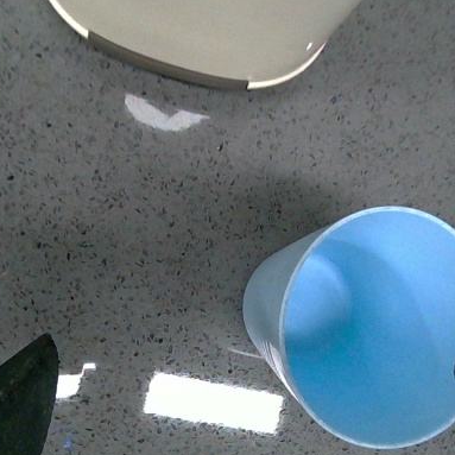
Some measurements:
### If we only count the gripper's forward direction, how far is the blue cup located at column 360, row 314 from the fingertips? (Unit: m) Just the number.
0.105

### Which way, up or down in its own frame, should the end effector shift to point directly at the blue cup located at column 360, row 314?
down

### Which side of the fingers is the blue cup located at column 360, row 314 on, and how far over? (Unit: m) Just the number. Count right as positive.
0.063

